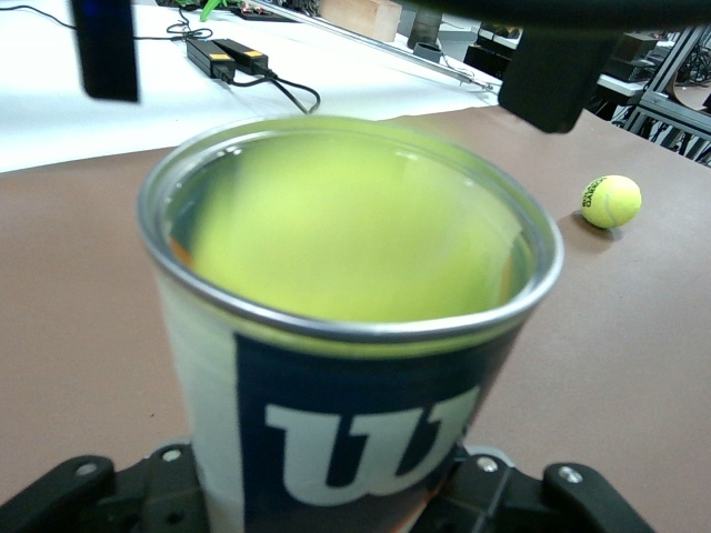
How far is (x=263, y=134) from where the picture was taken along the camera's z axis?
0.109 metres

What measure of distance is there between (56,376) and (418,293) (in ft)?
0.795

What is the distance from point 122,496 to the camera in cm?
10.4

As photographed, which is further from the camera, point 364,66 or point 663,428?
point 364,66

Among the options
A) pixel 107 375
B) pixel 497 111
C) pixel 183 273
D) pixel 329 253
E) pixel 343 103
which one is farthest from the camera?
pixel 497 111

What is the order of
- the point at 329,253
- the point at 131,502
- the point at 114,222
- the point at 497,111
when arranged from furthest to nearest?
the point at 497,111, the point at 114,222, the point at 329,253, the point at 131,502

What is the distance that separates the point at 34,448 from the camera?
223mm

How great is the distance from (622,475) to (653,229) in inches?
17.52

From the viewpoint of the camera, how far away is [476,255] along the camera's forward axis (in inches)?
4.28

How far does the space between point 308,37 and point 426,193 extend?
3.587 ft

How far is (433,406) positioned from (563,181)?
69.3 centimetres

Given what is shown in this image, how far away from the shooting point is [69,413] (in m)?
0.240

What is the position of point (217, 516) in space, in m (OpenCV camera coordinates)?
(-0.031, 0.054, 0.094)

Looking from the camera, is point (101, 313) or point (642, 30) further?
point (101, 313)

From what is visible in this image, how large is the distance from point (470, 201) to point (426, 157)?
0.017 meters

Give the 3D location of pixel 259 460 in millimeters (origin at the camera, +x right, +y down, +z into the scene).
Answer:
(-17, 33, 75)

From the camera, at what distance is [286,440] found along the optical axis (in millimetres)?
70

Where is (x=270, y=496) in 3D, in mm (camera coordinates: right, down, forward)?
(-17, 42, 80)

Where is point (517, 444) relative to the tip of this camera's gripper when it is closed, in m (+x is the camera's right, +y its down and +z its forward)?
(0.117, 0.054, 0.123)

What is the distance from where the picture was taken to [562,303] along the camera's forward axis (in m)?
0.421

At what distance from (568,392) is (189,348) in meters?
0.336

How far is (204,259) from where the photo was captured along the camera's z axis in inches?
4.20

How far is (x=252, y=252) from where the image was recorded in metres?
0.121

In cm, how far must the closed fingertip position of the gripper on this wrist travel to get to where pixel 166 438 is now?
12.9

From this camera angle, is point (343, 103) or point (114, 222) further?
point (343, 103)

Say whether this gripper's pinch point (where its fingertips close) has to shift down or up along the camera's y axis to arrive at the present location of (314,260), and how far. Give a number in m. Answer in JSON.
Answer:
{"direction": "up", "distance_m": 0.066}

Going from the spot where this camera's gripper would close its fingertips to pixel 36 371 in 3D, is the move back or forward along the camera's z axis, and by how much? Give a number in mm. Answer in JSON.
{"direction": "forward", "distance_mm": 91}
